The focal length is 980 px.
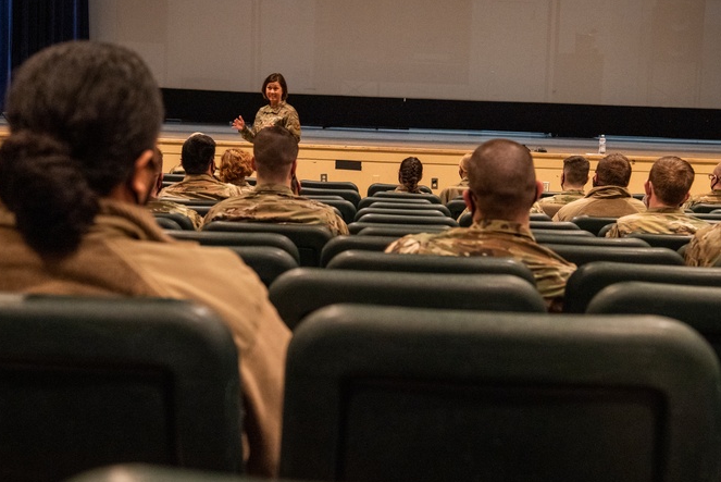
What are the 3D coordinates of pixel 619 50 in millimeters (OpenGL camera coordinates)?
(3340, 2464, -12793)

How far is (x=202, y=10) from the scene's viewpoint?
12.6m

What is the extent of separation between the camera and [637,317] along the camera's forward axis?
92cm

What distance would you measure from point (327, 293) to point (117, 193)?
0.36m

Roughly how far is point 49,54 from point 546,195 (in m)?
8.30

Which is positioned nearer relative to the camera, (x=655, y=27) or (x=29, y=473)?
(x=29, y=473)

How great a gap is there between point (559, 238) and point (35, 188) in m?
2.11

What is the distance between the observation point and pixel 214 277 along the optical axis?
1.20 m

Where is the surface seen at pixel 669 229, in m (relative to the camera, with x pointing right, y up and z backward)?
(1.23, 0.05, -3.97)

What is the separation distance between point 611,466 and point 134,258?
0.58m

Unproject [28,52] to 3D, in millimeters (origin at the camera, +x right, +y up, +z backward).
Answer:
(-4492, 2549, -12937)

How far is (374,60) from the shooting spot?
12.7 m

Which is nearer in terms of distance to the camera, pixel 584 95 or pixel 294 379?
pixel 294 379

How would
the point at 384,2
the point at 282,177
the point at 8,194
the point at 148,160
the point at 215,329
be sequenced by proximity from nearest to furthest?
1. the point at 215,329
2. the point at 8,194
3. the point at 148,160
4. the point at 282,177
5. the point at 384,2

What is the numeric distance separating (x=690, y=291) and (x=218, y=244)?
3.79 ft

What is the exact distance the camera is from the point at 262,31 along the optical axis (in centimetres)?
1269

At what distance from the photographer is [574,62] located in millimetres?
12810

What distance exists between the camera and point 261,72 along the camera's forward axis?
12778 millimetres

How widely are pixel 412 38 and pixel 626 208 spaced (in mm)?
7940

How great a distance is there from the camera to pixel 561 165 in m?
9.90

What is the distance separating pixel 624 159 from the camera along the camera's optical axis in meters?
5.43

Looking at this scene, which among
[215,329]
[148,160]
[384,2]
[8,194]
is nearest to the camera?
[215,329]

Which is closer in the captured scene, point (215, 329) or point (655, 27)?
point (215, 329)
